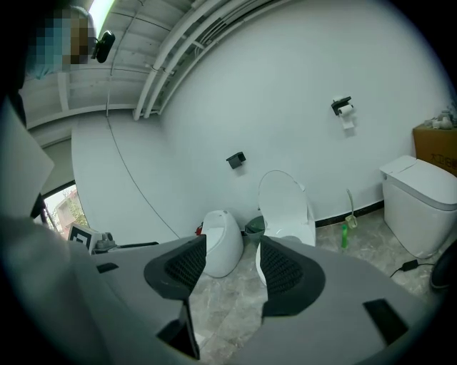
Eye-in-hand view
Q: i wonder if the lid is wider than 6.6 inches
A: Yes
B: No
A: A
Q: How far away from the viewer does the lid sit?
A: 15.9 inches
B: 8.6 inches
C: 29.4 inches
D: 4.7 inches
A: C
